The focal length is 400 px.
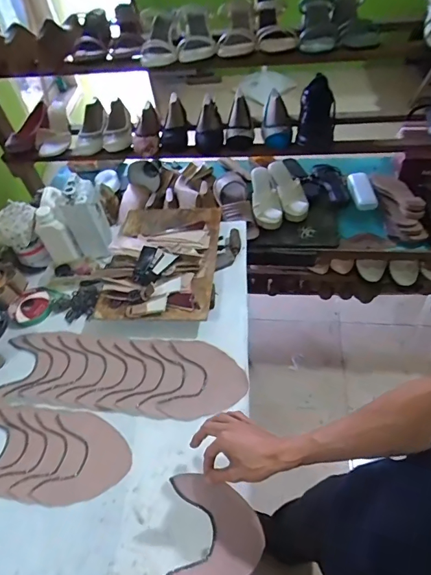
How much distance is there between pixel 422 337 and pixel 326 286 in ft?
1.824

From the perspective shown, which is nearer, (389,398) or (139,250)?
(389,398)

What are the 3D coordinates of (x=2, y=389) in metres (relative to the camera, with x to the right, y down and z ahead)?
(-0.453, 0.218, 0.837)

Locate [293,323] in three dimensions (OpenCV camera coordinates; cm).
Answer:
(34.7, 16.3, 178.2)

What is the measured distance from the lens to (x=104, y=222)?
102.4 centimetres

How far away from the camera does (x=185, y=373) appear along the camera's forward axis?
821mm

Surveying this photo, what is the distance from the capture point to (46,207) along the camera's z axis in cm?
94.1

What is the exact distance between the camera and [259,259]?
1.268 m

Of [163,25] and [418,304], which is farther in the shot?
[418,304]

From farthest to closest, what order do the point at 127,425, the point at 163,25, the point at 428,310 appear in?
the point at 428,310
the point at 163,25
the point at 127,425

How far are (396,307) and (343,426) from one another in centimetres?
139.3

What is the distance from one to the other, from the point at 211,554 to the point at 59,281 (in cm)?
70.4

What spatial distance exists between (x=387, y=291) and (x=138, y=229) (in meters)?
0.940

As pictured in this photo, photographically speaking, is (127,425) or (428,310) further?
(428,310)

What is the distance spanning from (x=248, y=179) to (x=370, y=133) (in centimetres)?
41.6

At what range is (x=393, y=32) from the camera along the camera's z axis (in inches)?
39.59

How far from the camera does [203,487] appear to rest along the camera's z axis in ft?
1.992

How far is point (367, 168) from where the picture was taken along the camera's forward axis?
54.57 inches

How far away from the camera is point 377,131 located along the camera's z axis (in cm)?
122.9

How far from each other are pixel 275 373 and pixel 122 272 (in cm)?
93.1

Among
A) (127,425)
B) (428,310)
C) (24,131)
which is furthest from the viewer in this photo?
(428,310)

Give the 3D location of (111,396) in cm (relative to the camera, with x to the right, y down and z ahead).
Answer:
(-21.4, 22.3, 80.8)

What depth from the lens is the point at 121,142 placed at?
1.124 meters
